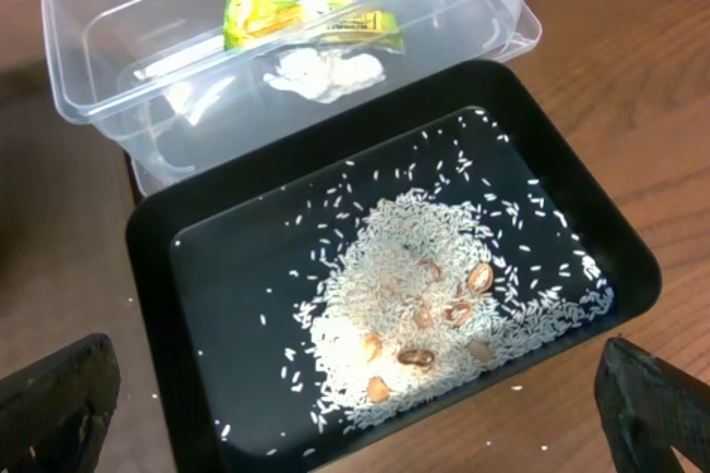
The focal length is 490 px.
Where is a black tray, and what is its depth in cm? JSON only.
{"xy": [210, 213], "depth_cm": 33.5}
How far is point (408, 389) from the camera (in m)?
0.27
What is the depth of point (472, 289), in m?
0.29
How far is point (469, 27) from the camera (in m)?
0.35
